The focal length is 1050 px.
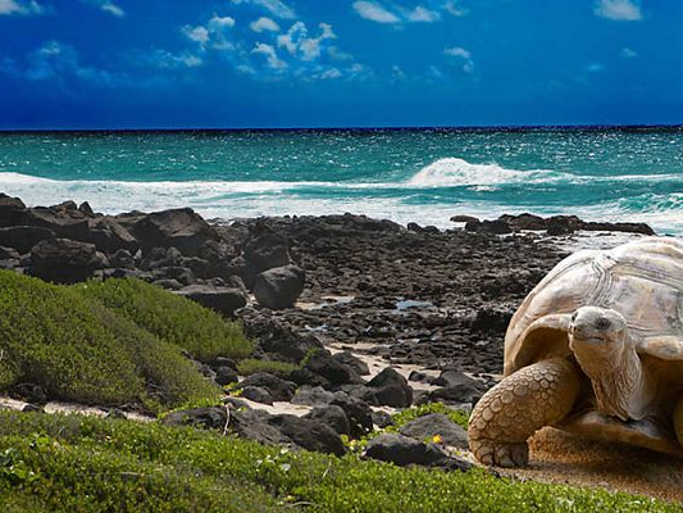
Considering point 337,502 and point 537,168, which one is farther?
point 537,168

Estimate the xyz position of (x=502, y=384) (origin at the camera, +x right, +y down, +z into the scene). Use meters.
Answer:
(1.31, 1.04, 8.48)

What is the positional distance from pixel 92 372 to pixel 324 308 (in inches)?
366

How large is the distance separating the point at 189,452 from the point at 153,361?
426 cm

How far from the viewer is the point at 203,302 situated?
52.8 feet

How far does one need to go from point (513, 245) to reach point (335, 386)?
1751 centimetres

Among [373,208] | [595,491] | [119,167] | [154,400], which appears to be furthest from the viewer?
[119,167]

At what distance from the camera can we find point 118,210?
4397cm

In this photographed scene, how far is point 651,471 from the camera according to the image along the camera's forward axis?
8.34m

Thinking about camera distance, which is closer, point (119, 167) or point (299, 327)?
point (299, 327)

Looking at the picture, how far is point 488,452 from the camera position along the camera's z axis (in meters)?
8.50

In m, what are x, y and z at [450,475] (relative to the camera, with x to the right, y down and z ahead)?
(0.78, 1.56, 7.47)

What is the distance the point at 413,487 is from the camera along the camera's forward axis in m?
6.95

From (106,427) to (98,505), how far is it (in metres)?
1.66

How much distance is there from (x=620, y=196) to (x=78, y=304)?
38309mm

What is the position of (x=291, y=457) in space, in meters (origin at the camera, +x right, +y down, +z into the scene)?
(-0.35, 1.39, 7.31)

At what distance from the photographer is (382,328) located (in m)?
17.6

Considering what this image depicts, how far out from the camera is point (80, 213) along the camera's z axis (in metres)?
28.3

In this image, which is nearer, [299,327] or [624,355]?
[624,355]

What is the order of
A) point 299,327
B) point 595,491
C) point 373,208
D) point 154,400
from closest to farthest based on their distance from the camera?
point 595,491
point 154,400
point 299,327
point 373,208

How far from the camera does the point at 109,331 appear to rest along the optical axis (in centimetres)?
1156

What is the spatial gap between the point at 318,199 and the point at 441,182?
10.8 m

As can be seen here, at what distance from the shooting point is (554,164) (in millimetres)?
69512
